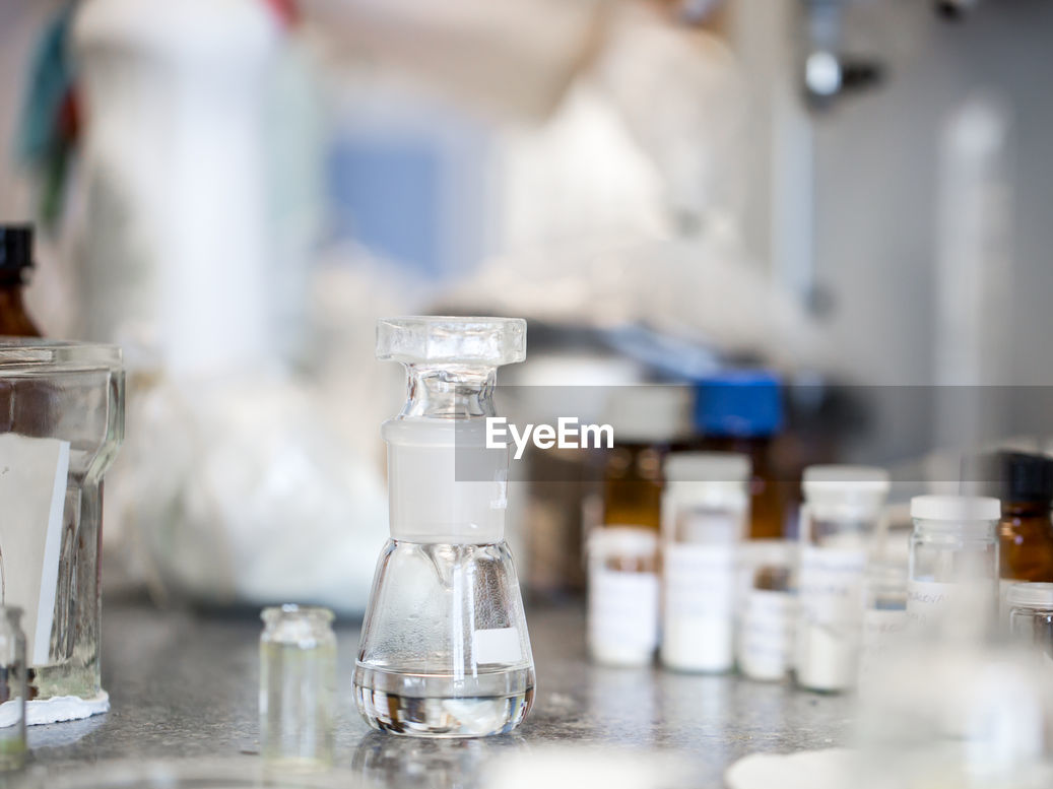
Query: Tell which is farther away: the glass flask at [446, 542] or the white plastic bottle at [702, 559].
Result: The white plastic bottle
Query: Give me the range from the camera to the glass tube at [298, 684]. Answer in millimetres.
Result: 543mm
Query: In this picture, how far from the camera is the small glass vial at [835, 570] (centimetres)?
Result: 64.9cm
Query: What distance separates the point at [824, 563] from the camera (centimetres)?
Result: 65.1cm
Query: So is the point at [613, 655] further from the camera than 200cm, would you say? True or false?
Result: False
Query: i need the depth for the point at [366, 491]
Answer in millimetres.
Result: 782mm
